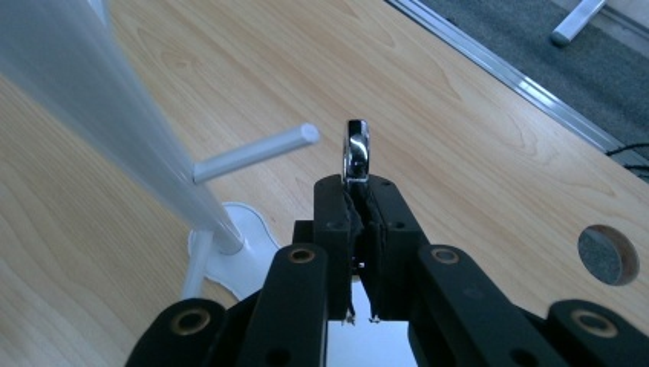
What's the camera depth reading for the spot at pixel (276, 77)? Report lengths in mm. 309
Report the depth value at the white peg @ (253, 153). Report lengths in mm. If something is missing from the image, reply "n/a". 109
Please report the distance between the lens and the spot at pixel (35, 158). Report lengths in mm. 267
